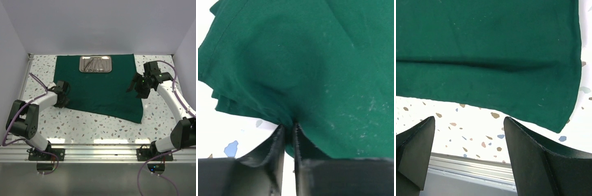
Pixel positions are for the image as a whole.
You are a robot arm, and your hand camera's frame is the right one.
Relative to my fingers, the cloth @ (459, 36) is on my left.
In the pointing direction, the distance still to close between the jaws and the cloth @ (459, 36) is 183 mm.
